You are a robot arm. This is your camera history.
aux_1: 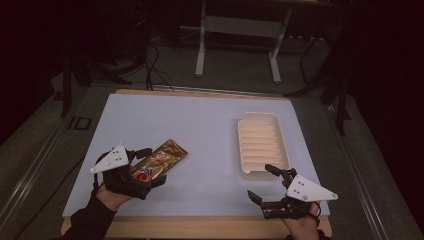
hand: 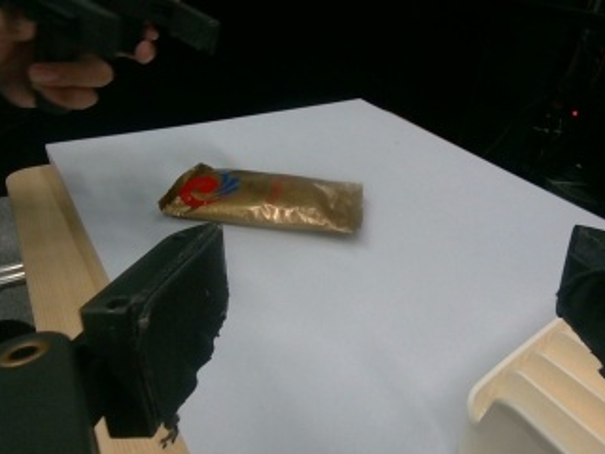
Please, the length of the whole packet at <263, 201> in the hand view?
19.7 cm
